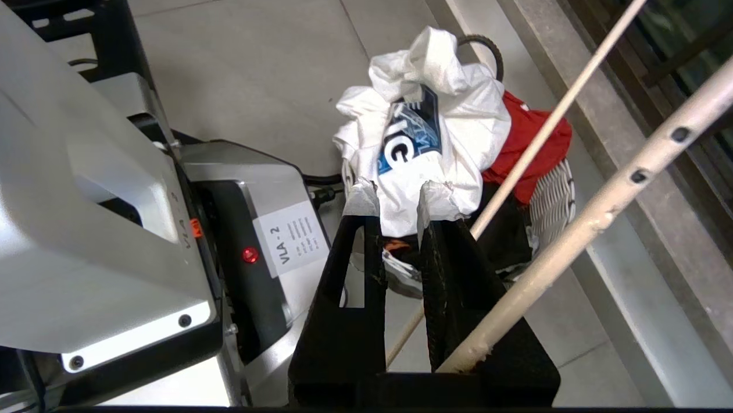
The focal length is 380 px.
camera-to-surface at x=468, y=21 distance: 99 centimetres
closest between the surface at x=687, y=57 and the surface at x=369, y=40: The surface at x=687, y=57
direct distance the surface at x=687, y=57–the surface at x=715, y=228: 30 centimetres
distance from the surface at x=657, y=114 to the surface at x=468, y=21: 52 centimetres
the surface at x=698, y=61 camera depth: 63 centimetres
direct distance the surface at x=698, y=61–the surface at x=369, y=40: 73 centimetres
